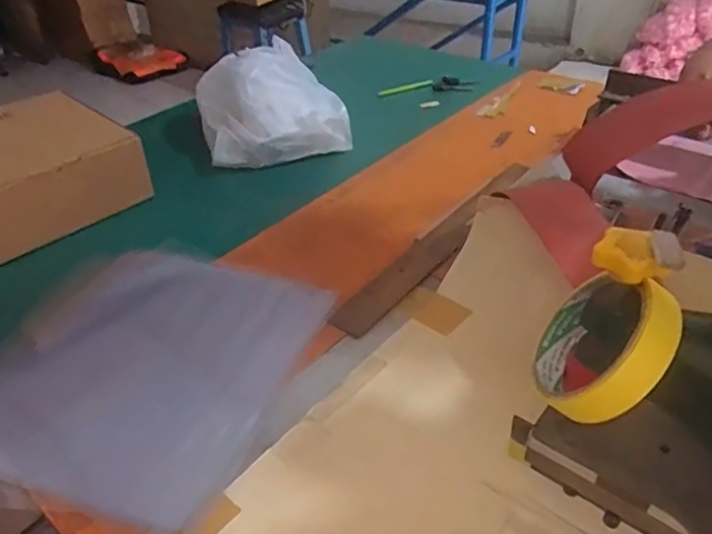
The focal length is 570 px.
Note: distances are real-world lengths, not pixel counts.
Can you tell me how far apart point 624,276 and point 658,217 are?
538 millimetres

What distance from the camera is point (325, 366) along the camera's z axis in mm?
585

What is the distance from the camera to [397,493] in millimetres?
467

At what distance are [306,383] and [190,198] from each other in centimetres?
44.4

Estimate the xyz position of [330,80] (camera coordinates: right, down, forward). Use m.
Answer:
(-0.059, -0.433, 1.329)

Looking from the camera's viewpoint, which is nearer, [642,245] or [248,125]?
[642,245]

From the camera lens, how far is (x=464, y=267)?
0.662 m

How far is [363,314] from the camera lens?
634mm

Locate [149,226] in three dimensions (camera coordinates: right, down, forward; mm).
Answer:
(-311, -61, 863)

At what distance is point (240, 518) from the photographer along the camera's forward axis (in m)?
0.455

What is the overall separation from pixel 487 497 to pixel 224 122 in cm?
72.4

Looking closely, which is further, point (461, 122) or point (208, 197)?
point (461, 122)

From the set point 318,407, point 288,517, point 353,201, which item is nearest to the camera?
point 288,517

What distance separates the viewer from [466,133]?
100.1cm

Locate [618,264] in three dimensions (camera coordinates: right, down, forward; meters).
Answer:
(0.131, -0.001, 0.286)

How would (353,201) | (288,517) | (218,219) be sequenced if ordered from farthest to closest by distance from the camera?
1. (218,219)
2. (353,201)
3. (288,517)

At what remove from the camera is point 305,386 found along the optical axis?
1.871 feet

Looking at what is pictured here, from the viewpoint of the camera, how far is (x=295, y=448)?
505 millimetres

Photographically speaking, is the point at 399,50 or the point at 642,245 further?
the point at 399,50

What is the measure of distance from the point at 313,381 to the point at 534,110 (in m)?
0.753

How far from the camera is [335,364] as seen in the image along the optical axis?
58.7 centimetres

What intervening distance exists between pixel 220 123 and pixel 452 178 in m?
0.393

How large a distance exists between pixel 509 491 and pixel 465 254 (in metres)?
0.286
